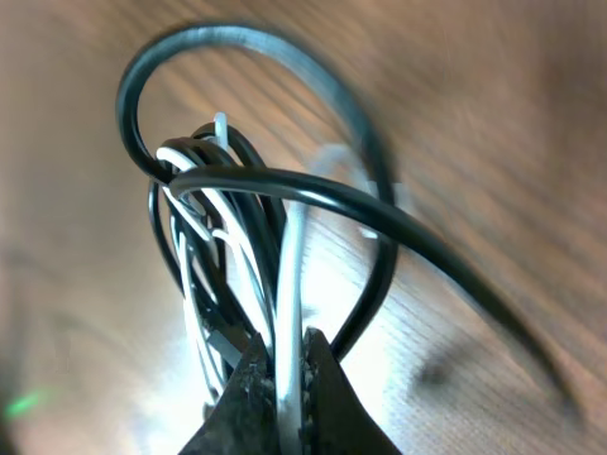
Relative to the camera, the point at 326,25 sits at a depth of 23cm.
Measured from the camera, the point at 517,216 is 20cm away.
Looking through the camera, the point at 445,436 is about 22cm away.
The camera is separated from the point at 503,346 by 21cm.
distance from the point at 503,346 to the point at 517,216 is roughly 6cm
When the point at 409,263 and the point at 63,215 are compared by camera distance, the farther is the point at 63,215.
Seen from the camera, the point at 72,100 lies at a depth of 31cm.
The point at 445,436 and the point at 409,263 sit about 9cm from each other.
